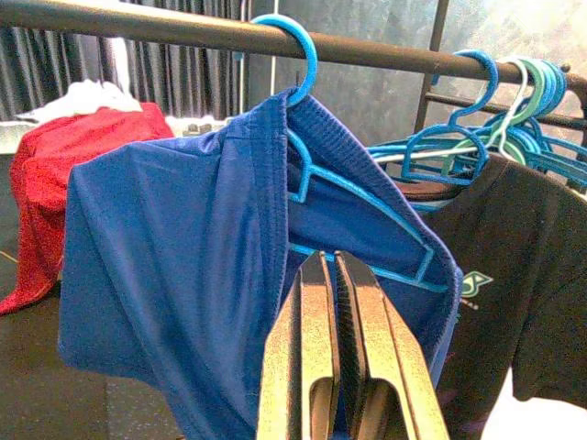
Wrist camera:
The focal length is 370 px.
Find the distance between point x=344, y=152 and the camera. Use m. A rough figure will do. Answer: 0.24 m.
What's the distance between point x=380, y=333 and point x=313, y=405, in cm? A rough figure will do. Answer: 2 cm.
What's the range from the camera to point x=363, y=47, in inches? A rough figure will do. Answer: 10 in.
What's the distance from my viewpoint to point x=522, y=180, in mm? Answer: 331 mm.
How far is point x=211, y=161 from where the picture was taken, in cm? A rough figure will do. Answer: 27 cm.
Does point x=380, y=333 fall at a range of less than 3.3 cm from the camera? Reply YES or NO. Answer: NO.
